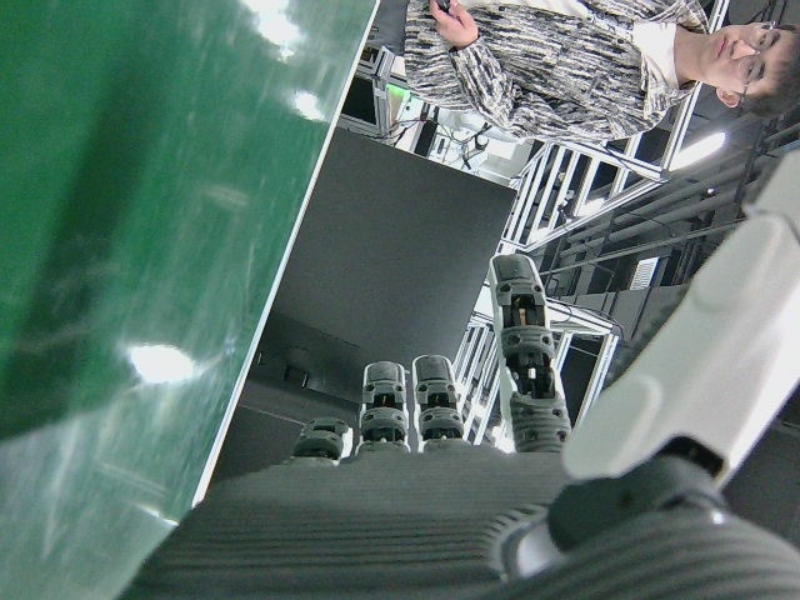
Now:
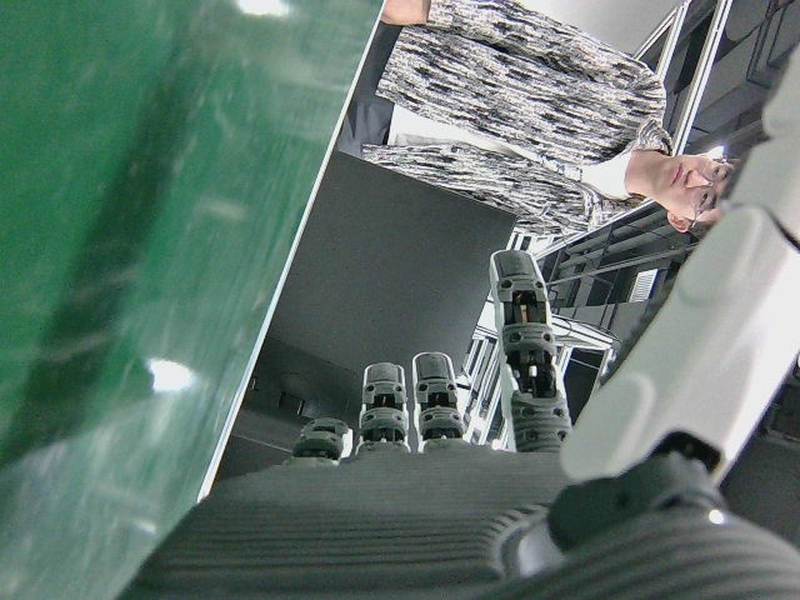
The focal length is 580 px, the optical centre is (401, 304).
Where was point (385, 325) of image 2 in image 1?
[387, 302]
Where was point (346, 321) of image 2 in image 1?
[350, 299]
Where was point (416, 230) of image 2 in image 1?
[418, 209]
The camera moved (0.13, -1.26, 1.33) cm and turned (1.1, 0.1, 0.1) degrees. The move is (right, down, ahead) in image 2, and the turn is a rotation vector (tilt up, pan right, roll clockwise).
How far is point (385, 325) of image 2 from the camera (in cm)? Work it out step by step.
Same point in image 1: (387, 302)
Lens distortion: small
With the camera's turn undone = (387, 302) rotated by (-1.1, -0.1, -0.1) degrees = (386, 313)
Parallax in y = 313 − 325 = -12 px
Pixels from centre = 313 − 304 = 9 px
Depth = (focal length × move down − pixels from centre × move ahead) ÷ parallax = (580 × (-1.26) − 9 × 1.33) ÷ (-12) = (-730.8 − 11.97) ÷ (-12) = -742.77 ÷ (-12) = 61.9 cm
